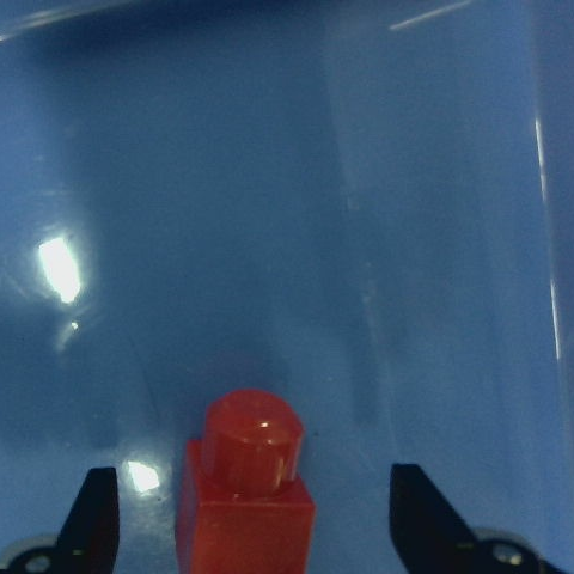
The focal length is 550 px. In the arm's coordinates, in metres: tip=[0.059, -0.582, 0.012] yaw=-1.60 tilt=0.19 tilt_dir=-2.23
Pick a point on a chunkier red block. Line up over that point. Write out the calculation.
Chunkier red block: at (246, 507)
Where the gripper would land: (251, 488)
Offset right in the image ≈ -0.005 m
Offset up in the image ≈ 0.004 m
Image right, in the arm's axes = (cos(yaw), sin(yaw)) = (cos(-1.60), sin(-1.60)) = (-0.029, -1.000)
Image up, in the arm's axes = (-sin(yaw), cos(yaw)) = (1.000, -0.029)
Move = offset right × image right + offset up × image up = -0.005 × (-0.029, -1.000) + 0.004 × (1.000, -0.029) = (0.004, 0.005) m
Target = tip + move = (0.059, -0.582) + (0.004, 0.005) = (0.063, -0.577) m
Length of the move = √(0.004² + 0.005²) = 0.006 m
Lined up to begin with (within 0.02 m)? 0.006 < 0.02, so yes
